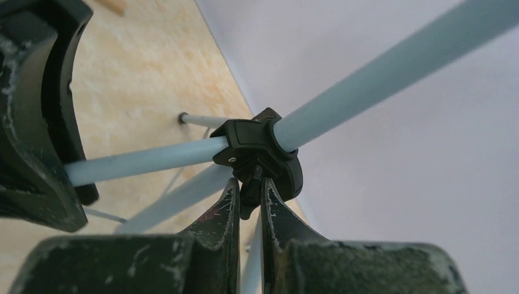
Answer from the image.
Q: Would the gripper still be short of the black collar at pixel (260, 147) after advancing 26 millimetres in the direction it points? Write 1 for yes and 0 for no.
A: 0
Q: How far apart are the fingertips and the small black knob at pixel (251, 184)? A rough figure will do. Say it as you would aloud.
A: fourteen millimetres
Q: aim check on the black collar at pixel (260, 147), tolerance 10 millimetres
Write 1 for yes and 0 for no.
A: 0
